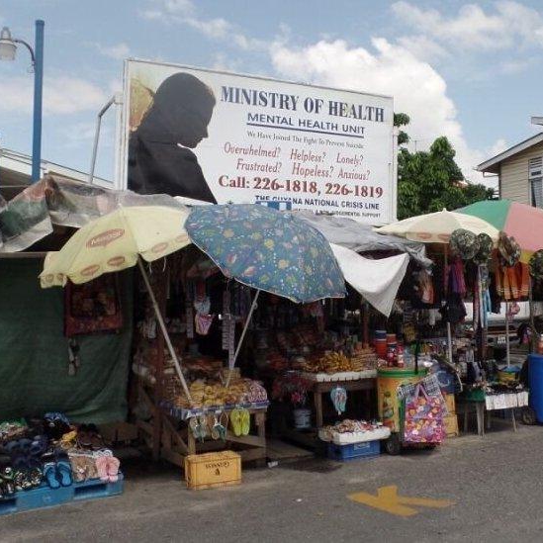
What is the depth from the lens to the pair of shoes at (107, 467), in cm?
672.3
